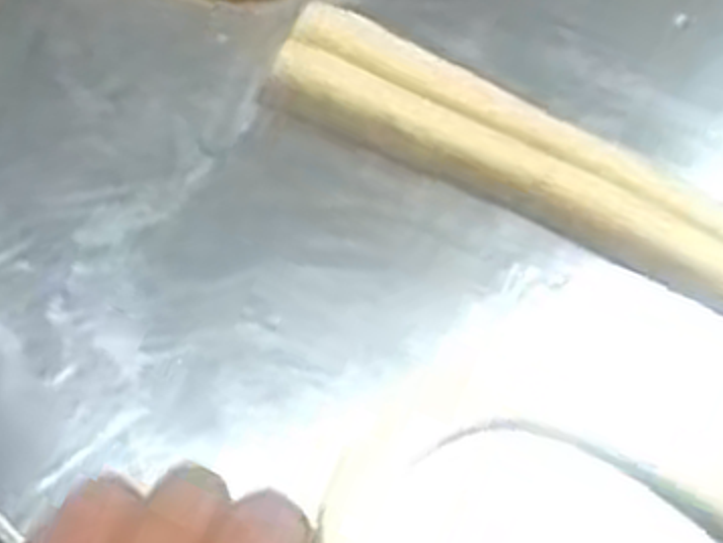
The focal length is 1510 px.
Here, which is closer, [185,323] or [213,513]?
[213,513]

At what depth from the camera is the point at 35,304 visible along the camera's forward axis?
1.485 ft

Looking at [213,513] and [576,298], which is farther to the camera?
[576,298]

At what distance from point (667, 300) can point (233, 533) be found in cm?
18.5

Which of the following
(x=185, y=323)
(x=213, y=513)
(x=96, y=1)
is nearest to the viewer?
(x=213, y=513)

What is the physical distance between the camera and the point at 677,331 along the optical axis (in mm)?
481

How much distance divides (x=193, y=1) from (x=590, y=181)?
145 millimetres

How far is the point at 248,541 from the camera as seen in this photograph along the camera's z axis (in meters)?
0.359

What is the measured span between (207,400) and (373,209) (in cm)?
8.4

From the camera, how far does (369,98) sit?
490 mm

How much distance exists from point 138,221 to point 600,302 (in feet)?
0.479

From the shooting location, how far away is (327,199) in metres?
0.482

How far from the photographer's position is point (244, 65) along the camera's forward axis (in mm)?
498

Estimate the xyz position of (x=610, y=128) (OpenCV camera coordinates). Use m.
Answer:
(0.081, -0.047, 0.505)

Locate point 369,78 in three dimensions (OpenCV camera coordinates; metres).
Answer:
(0.003, -0.063, 0.491)

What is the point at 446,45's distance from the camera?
1.662 feet

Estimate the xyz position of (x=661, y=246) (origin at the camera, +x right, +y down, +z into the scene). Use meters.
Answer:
(0.094, -0.009, 0.490)

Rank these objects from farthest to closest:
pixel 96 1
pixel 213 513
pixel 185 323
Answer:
pixel 96 1
pixel 185 323
pixel 213 513

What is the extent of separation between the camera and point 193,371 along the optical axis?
0.450 m

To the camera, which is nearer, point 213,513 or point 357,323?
point 213,513

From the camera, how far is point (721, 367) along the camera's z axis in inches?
18.80

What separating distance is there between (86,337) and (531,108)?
0.538ft

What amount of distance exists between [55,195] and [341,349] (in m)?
0.102
